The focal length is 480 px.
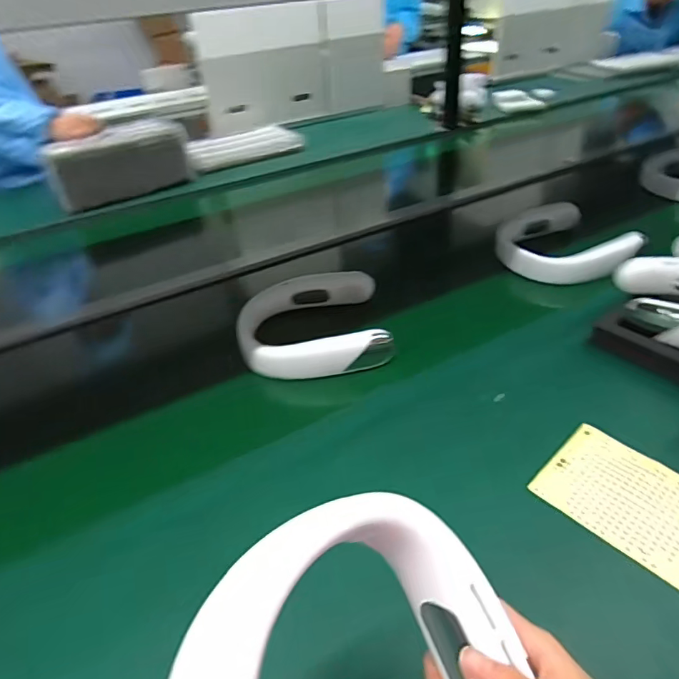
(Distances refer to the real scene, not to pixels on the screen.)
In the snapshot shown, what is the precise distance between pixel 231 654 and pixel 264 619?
0.051 ft

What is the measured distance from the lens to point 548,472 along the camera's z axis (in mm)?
475

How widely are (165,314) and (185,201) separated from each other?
61.1cm

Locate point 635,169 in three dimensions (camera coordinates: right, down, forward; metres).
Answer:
(0.690, -0.398, 1.121)

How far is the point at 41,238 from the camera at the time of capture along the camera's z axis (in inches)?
56.79

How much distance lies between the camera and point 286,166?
56.31 inches

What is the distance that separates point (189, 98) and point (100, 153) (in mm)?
552

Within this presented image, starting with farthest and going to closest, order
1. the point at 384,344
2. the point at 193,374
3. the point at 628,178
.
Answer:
the point at 193,374 > the point at 628,178 > the point at 384,344

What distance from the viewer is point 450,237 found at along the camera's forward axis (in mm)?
1826

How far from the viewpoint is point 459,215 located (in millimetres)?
1783

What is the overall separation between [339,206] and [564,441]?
1.503 metres

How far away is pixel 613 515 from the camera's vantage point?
43.7 centimetres

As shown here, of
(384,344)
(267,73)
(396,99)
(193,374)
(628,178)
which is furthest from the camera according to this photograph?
(193,374)

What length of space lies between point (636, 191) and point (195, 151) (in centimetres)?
112.4

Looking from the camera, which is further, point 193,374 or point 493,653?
point 193,374

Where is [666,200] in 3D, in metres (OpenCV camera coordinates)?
(0.690, -0.293, 1.014)

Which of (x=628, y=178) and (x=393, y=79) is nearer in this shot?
(x=628, y=178)

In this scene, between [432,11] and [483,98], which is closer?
[483,98]

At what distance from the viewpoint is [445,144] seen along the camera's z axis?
1595 mm

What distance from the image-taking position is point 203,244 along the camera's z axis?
1.753 m

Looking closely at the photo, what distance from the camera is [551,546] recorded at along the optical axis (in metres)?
0.426

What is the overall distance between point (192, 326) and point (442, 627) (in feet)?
5.583

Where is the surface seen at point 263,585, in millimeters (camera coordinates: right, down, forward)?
(-30, 98, 192)
